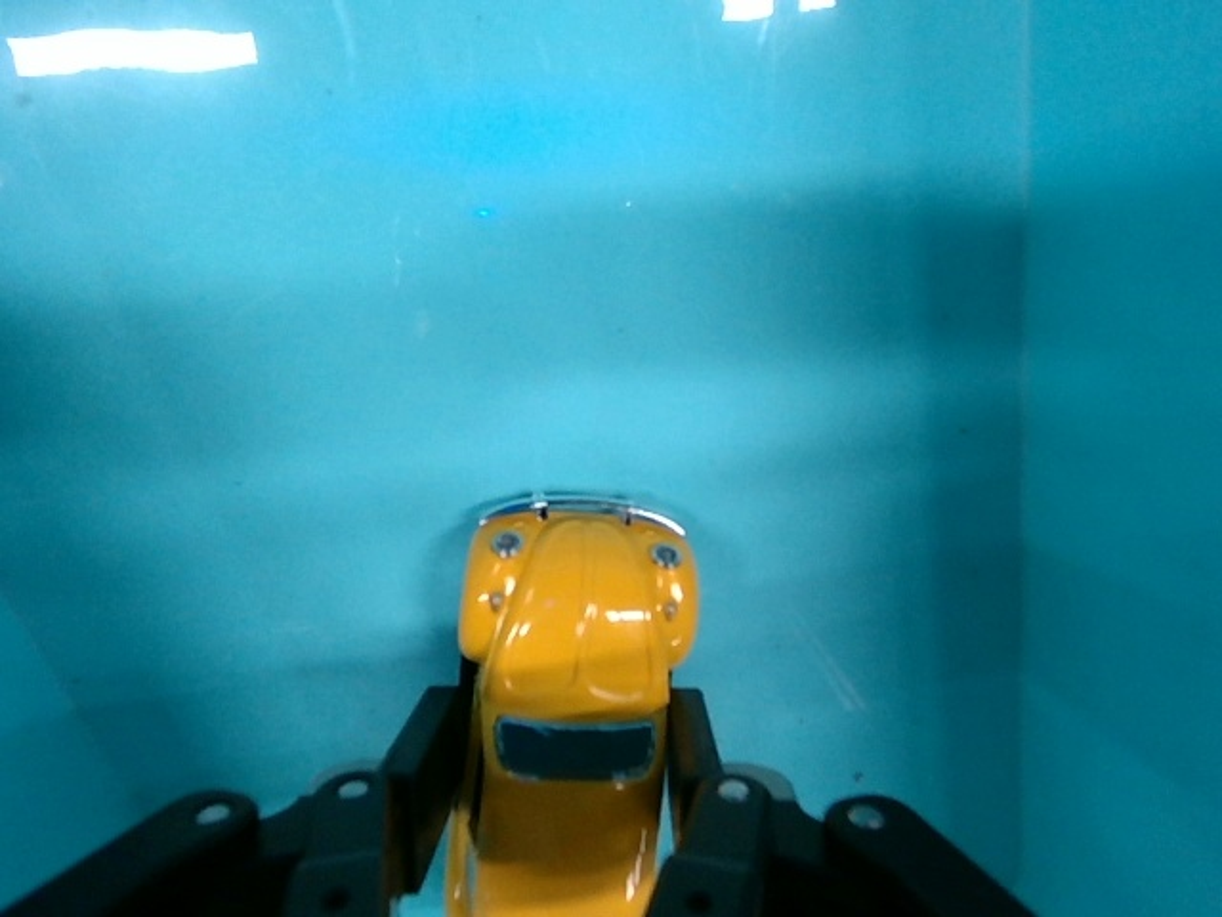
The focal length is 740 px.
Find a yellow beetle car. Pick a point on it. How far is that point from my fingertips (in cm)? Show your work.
Where the fingertips would meet: pixel (567, 730), depth ~ 16.4 cm
Yellow beetle car: pixel (575, 717), depth ~ 13.4 cm
Forward = object depth - fingertip depth = 13.4 - 16.4 = -3.0 cm
Right of the fingertips ~ 0.4 cm
Down from the fingertips ~ -1.3 cm
Distance = sqrt(forward**2 + right**2 + down**2) = sqrt((-3.0)**2 + 0.4**2 + (-1.3)**2) = 3.3 cm
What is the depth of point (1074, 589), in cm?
16.3
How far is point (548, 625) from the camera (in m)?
0.135
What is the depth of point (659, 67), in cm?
13.3
